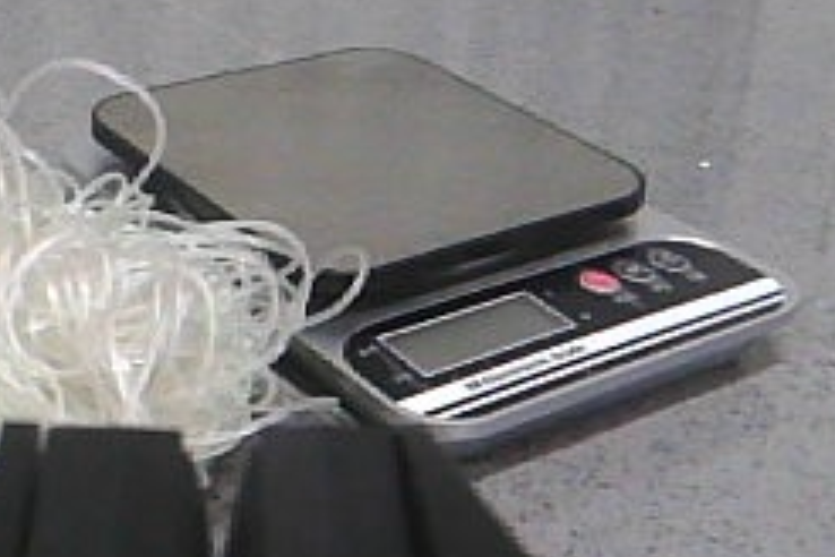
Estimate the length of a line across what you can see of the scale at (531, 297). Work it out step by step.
True span: about 17.8 cm
Edge pixels: (164, 123), (671, 376)
Apparent span = sqrt((671 - 164)^2 + (376 - 123)^2) = 567 px
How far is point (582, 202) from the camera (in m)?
0.50
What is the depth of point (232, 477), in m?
0.42
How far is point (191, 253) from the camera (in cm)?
41.5
